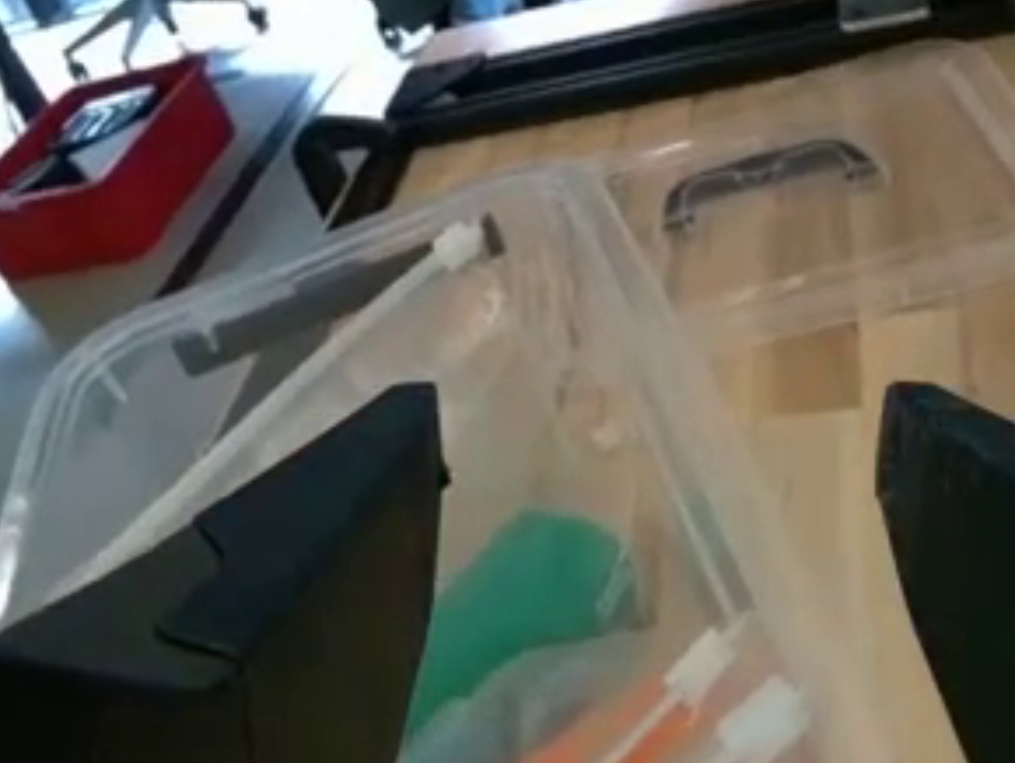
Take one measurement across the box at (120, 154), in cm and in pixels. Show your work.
Actual span ~ 67.9 cm
Edges: (4, 272), (204, 71)
Span in the image = sqrt((204 - 4)**2 + (272 - 71)**2) = 284 px
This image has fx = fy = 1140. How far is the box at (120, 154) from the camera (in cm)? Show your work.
Distance = focal length * actual span / span in the image = 1140 * 67.9 / 284 = 272.6 cm
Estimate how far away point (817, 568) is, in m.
0.388
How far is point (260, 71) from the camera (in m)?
3.301
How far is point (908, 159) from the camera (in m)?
0.571
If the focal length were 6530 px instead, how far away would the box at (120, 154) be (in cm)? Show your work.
Distance = focal length * actual span / span in the image = 6530 * 67.9 / 284 = 1561.2 cm
